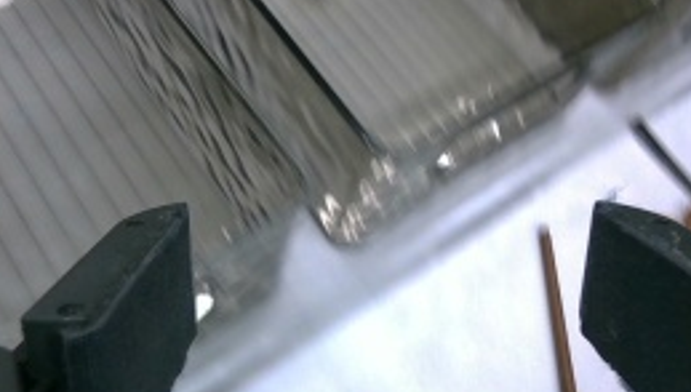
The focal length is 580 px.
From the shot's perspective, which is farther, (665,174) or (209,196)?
(665,174)

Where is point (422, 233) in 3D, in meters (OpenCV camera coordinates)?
(0.033, 0.016, 0.250)

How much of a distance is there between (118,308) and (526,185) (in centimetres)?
23.4

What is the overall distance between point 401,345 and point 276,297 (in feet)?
0.172

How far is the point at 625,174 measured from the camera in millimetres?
287

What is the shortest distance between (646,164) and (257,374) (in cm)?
21.9

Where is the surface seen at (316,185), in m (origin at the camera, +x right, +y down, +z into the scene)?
(-0.011, -0.004, 0.222)

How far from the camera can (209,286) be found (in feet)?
0.556

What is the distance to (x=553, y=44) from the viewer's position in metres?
0.294

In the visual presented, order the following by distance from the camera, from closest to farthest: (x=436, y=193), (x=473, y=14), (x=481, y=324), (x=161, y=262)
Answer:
(x=161, y=262) < (x=481, y=324) < (x=436, y=193) < (x=473, y=14)

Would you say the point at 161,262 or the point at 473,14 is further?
the point at 473,14

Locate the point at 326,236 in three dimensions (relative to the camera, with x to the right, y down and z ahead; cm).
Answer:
(-0.8, 1.7, 24.1)

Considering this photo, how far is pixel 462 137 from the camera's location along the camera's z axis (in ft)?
0.635

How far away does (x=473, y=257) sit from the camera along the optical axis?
0.819 ft

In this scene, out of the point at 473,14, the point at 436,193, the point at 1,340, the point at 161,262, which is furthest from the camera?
the point at 473,14

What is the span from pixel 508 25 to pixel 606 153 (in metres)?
0.084

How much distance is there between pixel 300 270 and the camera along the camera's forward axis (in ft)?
0.763

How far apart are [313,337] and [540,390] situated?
9.2 cm

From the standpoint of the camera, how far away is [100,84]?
0.832 ft

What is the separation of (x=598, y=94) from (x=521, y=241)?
0.351 ft

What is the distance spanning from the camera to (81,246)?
0.716ft

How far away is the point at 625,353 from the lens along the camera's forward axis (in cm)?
8.7

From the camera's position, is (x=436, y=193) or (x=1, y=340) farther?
(x=436, y=193)
